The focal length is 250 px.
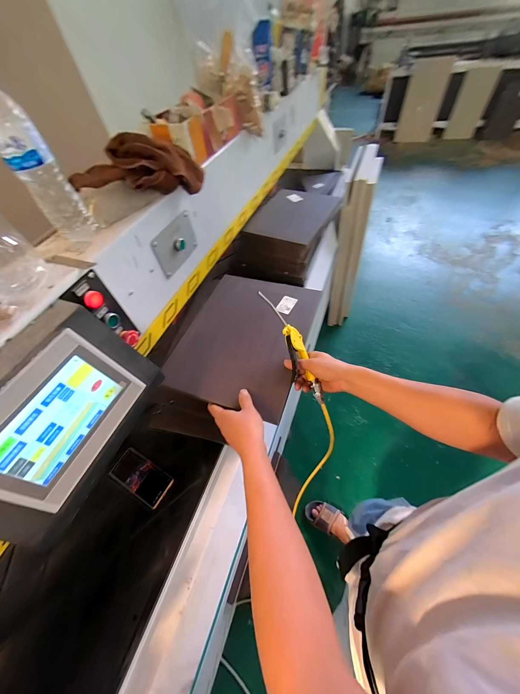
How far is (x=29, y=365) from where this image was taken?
1.065 feet

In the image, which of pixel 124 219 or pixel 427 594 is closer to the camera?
pixel 427 594

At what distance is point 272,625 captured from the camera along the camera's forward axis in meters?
0.25

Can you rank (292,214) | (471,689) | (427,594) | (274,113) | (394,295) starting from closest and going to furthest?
(471,689) < (427,594) < (274,113) < (292,214) < (394,295)

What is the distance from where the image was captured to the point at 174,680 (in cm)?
50.8

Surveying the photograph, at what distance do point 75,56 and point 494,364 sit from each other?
312.8cm

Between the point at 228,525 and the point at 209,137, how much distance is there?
0.98m

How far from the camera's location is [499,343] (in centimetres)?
180.3

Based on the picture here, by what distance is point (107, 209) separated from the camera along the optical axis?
0.48 meters

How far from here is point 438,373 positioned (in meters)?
1.73

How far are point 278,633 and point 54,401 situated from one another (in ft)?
1.23

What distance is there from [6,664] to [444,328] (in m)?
2.44

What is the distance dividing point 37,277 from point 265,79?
1.13 metres

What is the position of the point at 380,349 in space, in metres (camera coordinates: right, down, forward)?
(0.887, 0.017, 1.856)

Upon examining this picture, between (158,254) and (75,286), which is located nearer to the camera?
(75,286)

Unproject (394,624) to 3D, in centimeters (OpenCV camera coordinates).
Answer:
(14.2, 29.4, 26.7)

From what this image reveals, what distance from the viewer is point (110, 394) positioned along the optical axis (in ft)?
1.31

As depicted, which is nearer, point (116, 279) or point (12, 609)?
point (116, 279)

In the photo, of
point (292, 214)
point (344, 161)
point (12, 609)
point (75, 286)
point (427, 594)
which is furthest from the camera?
point (344, 161)

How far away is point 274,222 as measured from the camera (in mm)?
1133

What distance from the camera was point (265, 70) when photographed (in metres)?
0.93

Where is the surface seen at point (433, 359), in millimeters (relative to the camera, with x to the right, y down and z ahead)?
(1220, 88, 1765)

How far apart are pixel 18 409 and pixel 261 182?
116.0 centimetres
